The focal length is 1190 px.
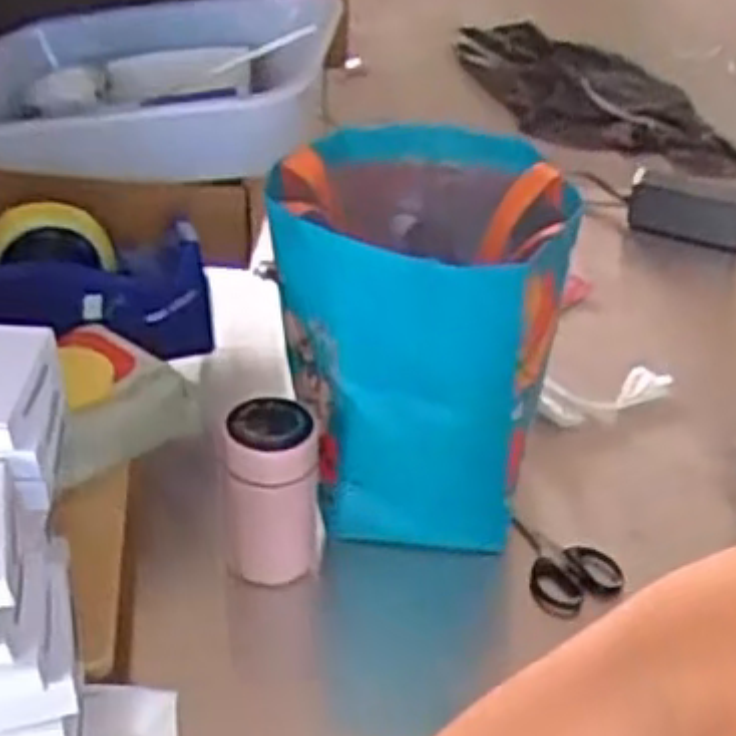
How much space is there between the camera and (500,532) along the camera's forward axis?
0.891 metres

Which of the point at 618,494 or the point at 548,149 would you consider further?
the point at 548,149

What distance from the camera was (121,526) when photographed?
84.8 cm

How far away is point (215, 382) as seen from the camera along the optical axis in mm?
1014

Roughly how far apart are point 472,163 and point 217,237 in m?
0.281

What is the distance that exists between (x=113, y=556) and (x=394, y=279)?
28.7 centimetres

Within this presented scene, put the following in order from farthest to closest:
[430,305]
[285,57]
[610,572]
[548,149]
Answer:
1. [548,149]
2. [285,57]
3. [610,572]
4. [430,305]

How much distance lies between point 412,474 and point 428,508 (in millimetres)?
35

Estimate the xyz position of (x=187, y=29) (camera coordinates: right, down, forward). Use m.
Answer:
(-0.178, -0.336, 1.234)

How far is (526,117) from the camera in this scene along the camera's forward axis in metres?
2.883

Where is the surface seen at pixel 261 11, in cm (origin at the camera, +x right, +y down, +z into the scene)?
(-10.6, -36.0, 124.8)

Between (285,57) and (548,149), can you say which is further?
(548,149)

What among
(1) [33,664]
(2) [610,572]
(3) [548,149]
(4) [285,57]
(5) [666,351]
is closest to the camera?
(1) [33,664]

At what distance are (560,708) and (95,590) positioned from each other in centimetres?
55.8

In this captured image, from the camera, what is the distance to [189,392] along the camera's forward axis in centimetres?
88.3

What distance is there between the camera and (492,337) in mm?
785

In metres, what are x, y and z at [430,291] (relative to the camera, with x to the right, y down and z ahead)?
(0.040, -0.048, 0.761)

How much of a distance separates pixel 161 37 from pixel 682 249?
59.7cm

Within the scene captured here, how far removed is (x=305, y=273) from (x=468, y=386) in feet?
0.436

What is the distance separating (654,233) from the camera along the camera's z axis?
1.330 metres

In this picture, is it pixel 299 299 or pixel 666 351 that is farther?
pixel 666 351

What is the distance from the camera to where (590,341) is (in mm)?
1204

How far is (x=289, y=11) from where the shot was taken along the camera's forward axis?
1.243 meters
